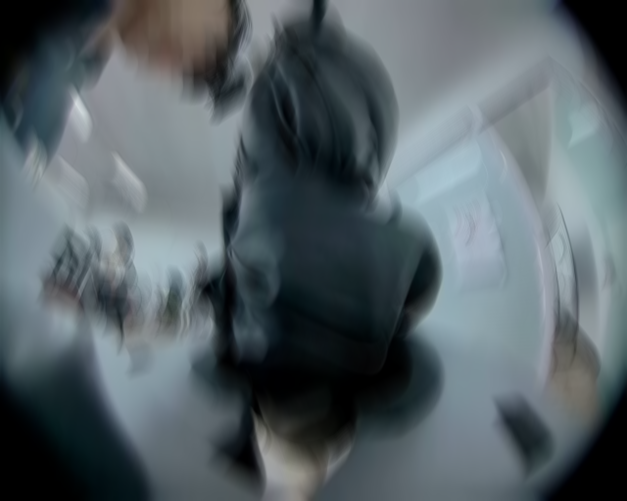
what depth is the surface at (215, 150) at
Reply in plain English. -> Roughly 228 cm.
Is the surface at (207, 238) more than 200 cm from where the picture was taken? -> yes
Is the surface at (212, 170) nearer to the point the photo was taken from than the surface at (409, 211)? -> no
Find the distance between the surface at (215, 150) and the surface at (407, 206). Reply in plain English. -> About 337 cm apart.
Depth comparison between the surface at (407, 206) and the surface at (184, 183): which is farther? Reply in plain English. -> It's the surface at (184, 183).
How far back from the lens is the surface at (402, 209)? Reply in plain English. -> Somewhere near 118 cm.
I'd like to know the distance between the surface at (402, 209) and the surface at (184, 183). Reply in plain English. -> It's about 455 cm.
